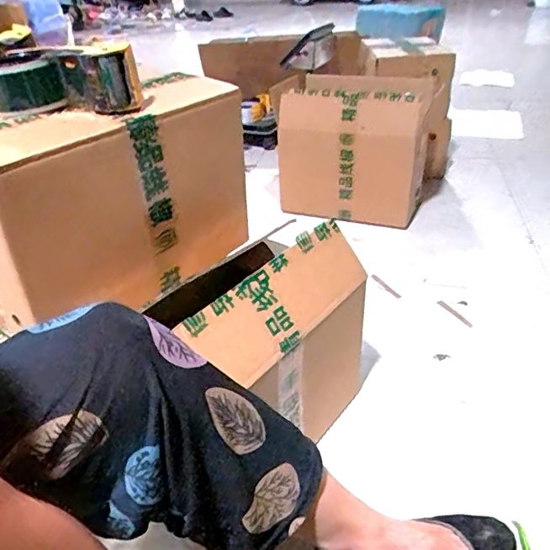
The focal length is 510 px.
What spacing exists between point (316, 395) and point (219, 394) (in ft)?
1.658

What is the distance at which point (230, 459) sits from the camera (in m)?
0.390

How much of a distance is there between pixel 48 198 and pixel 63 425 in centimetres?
28.5

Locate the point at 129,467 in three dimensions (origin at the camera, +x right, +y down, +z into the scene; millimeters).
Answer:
(-99, 131, 344)

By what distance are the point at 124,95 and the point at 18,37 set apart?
23.1cm

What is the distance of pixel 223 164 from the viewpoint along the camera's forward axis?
75.0 cm

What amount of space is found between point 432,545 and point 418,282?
0.657m

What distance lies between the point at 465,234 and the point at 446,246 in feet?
0.341

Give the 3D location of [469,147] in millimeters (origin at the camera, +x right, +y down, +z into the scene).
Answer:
(750, -491, 1951)

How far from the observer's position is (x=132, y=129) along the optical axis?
56.2cm

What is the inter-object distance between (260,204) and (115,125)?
3.193ft

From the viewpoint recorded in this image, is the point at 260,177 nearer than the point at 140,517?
No

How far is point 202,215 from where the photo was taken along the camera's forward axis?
2.624 feet

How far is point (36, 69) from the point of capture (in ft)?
1.831

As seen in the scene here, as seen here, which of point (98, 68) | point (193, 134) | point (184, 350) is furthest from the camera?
point (193, 134)

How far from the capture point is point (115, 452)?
339 millimetres

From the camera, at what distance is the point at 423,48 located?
1553 mm

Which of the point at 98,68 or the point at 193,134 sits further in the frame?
the point at 193,134

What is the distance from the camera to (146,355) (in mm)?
343

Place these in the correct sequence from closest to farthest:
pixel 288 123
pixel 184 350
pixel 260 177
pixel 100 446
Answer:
pixel 100 446 < pixel 184 350 < pixel 288 123 < pixel 260 177

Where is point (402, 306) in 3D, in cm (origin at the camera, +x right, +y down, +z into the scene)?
(26.4, 6.5, 104.9)

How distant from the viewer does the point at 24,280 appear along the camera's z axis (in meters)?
0.518

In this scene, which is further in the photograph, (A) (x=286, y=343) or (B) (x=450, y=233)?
(B) (x=450, y=233)
